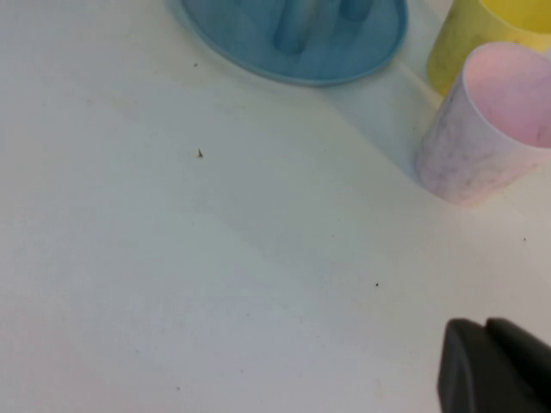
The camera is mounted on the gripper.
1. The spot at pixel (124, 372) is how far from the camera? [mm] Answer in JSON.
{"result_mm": 273}
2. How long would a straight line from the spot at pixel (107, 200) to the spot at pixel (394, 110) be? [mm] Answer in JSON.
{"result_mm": 218}
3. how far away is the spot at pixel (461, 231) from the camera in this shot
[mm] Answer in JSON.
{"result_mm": 356}
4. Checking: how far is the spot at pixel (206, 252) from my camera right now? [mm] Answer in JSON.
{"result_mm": 311}
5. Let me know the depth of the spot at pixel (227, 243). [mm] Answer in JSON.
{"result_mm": 317}
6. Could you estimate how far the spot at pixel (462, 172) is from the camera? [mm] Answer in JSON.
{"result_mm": 326}
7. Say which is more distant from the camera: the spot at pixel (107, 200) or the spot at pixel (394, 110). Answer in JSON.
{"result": "spot at pixel (394, 110)"}
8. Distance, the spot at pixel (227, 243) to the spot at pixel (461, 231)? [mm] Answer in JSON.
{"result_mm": 160}
